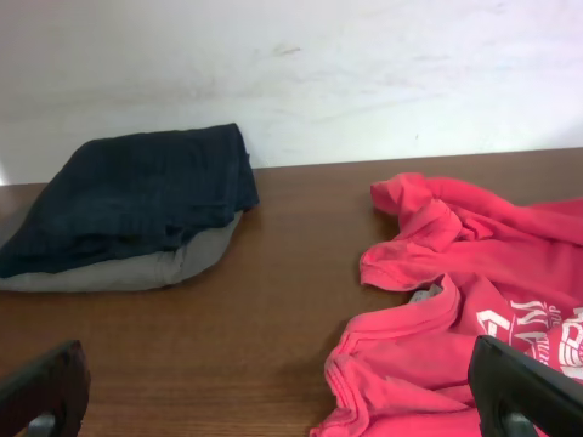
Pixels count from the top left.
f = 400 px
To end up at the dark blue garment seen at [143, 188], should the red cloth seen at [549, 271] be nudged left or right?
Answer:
Left.
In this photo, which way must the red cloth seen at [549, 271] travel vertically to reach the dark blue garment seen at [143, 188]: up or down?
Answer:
Up.
